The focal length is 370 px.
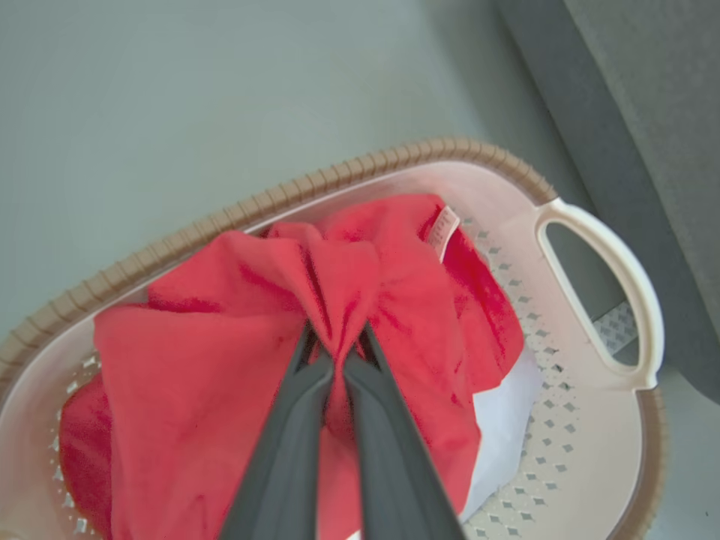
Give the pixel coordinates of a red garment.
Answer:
(188, 375)

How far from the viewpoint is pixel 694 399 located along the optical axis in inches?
17.25

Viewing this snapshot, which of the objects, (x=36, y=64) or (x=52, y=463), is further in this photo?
(x=36, y=64)

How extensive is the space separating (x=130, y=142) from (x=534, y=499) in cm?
39.1

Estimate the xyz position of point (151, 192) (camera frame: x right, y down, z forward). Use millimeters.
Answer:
(-166, -63, 281)

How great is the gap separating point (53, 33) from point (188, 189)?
17.5cm

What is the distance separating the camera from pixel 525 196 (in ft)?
0.684

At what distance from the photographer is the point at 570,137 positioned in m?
0.370

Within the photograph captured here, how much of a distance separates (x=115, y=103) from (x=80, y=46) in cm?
5.9

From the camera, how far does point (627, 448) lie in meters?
0.206

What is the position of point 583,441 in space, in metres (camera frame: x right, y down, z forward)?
(0.139, 0.107, 0.228)

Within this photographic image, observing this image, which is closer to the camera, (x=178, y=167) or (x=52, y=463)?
(x=52, y=463)

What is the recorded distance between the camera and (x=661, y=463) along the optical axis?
7.57 inches

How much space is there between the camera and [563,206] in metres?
0.202

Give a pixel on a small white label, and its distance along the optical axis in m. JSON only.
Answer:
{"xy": [442, 230], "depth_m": 0.212}

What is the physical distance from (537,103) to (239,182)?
1.143 ft

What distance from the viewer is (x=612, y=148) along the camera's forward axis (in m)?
0.328

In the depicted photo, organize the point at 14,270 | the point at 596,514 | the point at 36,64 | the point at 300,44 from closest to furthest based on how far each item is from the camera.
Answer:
the point at 596,514 < the point at 14,270 < the point at 36,64 < the point at 300,44

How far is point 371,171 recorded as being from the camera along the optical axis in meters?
0.181
